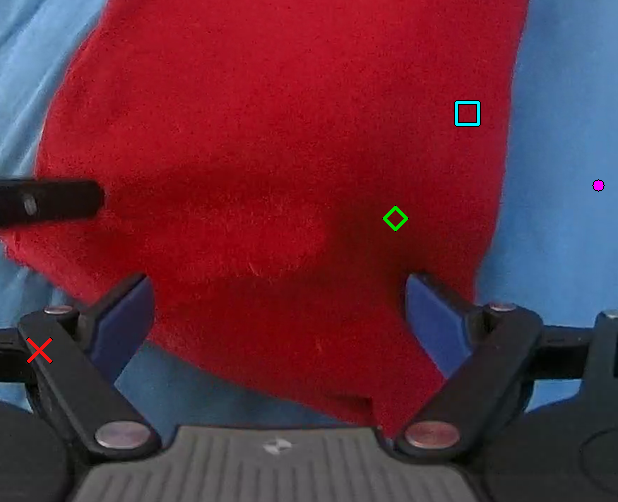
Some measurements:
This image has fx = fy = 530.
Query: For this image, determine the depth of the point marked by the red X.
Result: It's roughly 0.079 m from the lens.
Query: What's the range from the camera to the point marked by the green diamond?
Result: Roughly 0.147 m.
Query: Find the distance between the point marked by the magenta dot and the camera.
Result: Roughly 0.137 m.
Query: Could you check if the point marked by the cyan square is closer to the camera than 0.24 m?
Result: yep
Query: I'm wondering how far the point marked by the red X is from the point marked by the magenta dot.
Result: It comes to 0.146 m.
